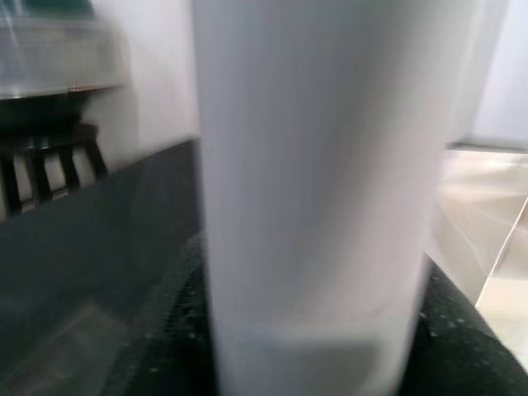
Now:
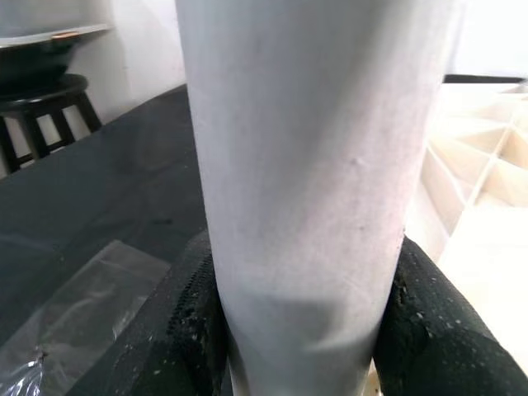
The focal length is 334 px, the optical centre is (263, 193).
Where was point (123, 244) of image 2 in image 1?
[100, 313]
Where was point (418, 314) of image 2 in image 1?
moved
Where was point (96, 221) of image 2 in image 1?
[77, 281]
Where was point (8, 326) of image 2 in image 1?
out of view
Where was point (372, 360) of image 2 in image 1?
out of view
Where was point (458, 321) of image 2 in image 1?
on the gripper
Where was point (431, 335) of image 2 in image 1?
on the gripper
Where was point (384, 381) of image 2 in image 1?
out of view
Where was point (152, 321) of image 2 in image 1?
on the gripper
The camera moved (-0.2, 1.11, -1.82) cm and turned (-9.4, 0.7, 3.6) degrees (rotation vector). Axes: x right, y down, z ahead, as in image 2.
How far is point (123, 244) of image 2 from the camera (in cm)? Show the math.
Same point in image 1: (100, 313)
Lens distortion: small
With the camera's turn undone = (100, 313) rotated by (9.4, -0.7, -3.6) degrees = (108, 264)
Parallax in y = 264 − 244 = 20 px
Pixels from centre = 264 − 193 = 71 px
Depth = (focal length × move down − pixels from centre × move ahead) / parallax = (334 × 1.11 − 71 × (-1.82)) / 20 = (370.74 − (-129.22)) / 20 = 499.96 / 20 = 25.0 cm
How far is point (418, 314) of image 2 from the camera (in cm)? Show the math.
Same point in image 1: it moved, so can't triangulate
Depth ≈ 6.0 cm
